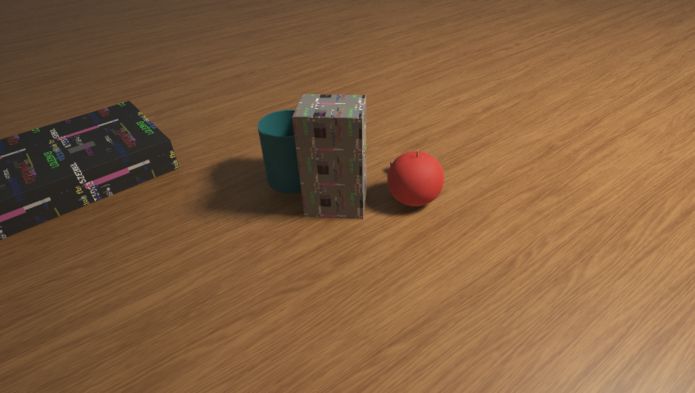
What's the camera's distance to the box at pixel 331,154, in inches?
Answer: Depth: 21.5 inches.
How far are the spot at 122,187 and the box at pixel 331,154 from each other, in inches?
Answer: 14.4 inches
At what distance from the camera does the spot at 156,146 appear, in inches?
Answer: 26.9 inches from the camera.
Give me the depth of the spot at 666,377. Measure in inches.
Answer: Roughly 16.2 inches.
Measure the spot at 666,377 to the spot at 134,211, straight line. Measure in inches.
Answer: My estimate is 27.1 inches.
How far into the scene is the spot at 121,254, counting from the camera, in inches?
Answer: The depth is 22.4 inches.
